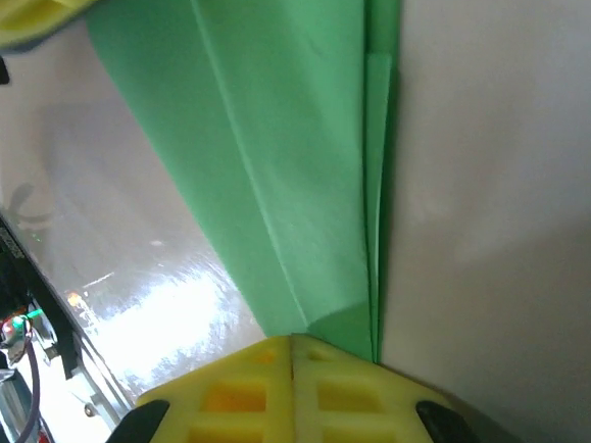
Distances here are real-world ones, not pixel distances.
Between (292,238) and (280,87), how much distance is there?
0.099 feet

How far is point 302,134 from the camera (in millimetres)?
72

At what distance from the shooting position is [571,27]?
0.042m

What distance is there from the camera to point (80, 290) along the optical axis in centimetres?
22.1

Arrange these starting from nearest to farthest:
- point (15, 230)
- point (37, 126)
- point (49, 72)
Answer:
point (49, 72) < point (37, 126) < point (15, 230)

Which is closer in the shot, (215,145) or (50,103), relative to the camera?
(215,145)

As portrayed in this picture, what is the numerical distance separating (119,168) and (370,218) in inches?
3.85

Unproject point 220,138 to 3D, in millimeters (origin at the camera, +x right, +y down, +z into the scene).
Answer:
(-17, -19, 89)

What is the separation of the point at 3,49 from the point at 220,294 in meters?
0.074

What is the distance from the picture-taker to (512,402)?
0.202 feet

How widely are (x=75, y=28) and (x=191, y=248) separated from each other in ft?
0.258

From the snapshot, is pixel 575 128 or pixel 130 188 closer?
pixel 575 128

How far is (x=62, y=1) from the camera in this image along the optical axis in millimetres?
65

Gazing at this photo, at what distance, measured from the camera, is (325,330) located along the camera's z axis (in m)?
0.087

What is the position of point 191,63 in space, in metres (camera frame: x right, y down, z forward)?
(-0.023, -0.034, 0.086)

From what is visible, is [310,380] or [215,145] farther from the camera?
[215,145]

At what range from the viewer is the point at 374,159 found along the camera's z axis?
0.063m

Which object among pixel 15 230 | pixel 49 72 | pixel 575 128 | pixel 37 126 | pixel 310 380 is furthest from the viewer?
pixel 15 230

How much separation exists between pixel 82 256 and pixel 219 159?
0.459 feet

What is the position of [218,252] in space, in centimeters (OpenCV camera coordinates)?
(-2.0, 0.8, 10.6)

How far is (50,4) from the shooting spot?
0.065m

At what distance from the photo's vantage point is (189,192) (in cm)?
10.6

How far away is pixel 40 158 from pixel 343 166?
0.185 m
